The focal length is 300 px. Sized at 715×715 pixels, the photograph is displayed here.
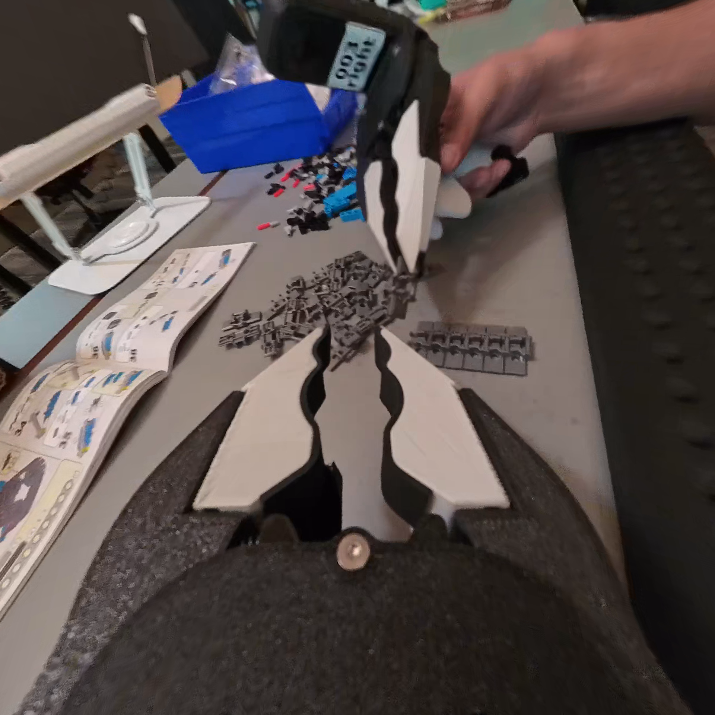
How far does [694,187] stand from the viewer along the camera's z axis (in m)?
0.216

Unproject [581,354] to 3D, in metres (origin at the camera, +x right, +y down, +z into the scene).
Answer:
(0.139, -0.002, 0.186)

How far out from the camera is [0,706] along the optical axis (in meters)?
0.153

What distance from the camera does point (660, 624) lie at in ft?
0.352

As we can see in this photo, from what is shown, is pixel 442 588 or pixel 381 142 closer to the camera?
pixel 442 588

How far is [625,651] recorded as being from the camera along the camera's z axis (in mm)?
44

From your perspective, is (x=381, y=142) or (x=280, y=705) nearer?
(x=280, y=705)

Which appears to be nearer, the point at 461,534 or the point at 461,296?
the point at 461,534

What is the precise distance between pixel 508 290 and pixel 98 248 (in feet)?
1.877

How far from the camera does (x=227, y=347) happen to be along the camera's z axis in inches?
10.63

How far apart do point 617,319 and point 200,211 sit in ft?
1.720

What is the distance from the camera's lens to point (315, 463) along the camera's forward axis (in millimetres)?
72

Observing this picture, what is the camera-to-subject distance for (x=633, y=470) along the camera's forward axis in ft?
0.441

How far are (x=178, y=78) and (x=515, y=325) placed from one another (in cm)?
51.4

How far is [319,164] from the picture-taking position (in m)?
0.447

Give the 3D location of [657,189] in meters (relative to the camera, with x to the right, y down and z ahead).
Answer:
(0.224, -0.125, 0.224)

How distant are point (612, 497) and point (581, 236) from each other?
0.186 m

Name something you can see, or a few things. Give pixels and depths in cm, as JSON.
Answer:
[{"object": "grey desk", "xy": [538, 416], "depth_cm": 17.1}, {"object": "blue bin", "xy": [247, 123], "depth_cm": 45.8}, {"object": "open booklet", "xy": [127, 336], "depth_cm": 29.0}]
